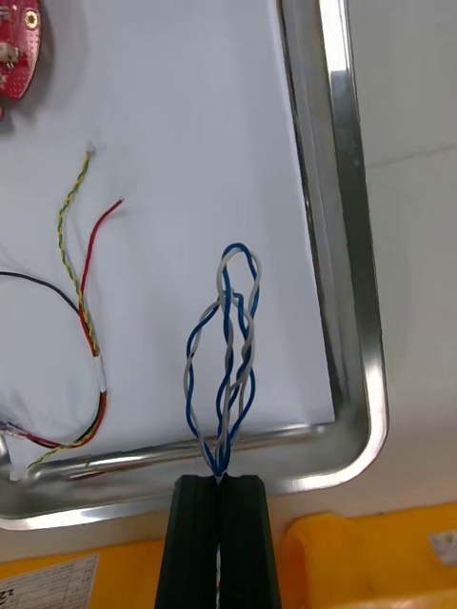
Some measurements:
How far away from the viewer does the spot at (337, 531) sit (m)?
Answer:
About 0.246 metres from the camera.
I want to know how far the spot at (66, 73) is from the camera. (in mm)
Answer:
Looks like 184 millimetres.
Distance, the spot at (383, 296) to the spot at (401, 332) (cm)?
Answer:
Around 2.6 centimetres, point to point.
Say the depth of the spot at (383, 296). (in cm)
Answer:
21.6 centimetres.
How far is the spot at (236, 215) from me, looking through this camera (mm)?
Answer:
201 millimetres.
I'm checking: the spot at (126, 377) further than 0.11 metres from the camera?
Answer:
yes
